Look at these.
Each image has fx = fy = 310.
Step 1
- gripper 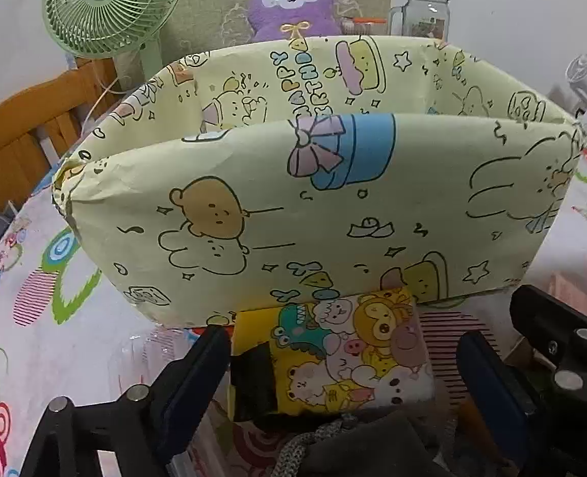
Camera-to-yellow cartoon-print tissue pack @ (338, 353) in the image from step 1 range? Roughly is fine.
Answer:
4 in
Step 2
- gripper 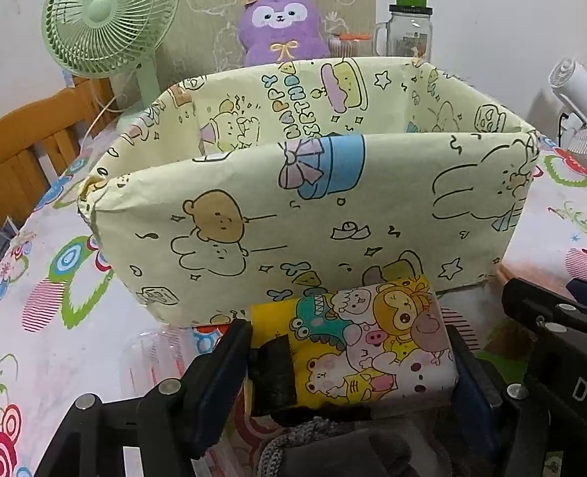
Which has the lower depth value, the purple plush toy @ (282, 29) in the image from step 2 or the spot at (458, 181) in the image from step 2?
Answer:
The spot at (458, 181) in the image from step 2
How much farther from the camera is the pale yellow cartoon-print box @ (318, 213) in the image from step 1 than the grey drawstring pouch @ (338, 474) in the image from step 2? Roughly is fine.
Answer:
1 in
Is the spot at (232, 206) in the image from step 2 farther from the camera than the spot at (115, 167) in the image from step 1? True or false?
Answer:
True
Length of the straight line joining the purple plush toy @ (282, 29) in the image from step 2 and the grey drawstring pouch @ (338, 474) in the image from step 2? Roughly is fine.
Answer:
21 in
